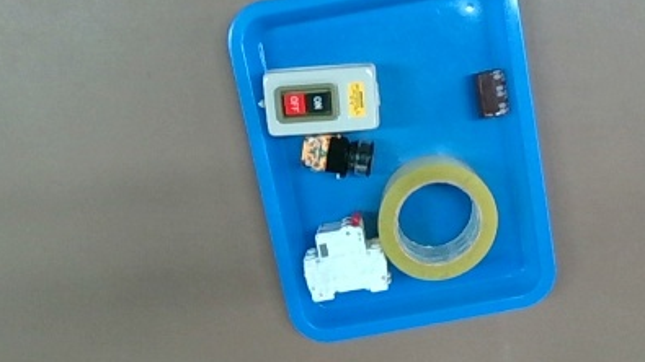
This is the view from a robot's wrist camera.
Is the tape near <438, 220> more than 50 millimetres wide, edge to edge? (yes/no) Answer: Yes
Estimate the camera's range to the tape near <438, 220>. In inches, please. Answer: 25.0
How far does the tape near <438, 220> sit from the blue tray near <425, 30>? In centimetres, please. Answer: 18.7
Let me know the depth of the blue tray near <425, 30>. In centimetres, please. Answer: 59.6
